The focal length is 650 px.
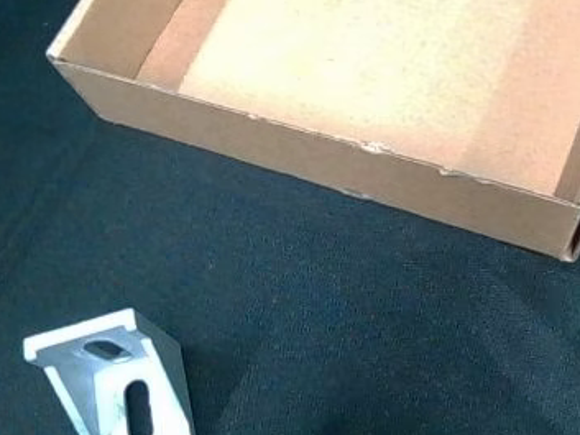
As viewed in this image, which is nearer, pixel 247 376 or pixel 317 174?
pixel 247 376

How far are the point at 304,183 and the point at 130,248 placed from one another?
0.07m

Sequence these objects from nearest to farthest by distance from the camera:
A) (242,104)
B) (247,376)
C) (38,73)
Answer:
(247,376)
(242,104)
(38,73)

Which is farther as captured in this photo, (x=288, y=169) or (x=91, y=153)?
(x=91, y=153)

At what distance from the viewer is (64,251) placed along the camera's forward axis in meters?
0.26

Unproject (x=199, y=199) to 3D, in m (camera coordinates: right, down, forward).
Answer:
(-0.034, -0.007, 0.255)

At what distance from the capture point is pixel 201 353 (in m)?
0.23

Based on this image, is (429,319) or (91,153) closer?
(429,319)

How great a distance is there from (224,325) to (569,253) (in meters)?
0.12

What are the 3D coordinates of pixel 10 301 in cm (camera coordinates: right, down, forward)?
(-10.5, 3.2, 25.2)

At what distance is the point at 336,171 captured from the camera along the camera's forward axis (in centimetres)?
23.1

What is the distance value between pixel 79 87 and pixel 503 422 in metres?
0.20

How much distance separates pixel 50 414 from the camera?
22.9cm

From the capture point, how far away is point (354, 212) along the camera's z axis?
23.9cm

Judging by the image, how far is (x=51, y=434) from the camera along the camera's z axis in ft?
0.74

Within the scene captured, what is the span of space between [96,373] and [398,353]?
10.1 centimetres

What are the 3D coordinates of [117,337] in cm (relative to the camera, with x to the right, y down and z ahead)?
(-5.2, 3.7, 19.9)

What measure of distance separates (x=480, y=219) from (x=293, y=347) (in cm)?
7.7

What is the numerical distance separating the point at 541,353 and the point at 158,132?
0.17 metres

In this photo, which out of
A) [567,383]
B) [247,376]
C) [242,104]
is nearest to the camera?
[567,383]

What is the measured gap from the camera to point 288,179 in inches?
9.86

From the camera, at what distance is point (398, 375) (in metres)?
0.21

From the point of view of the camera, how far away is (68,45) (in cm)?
24.9
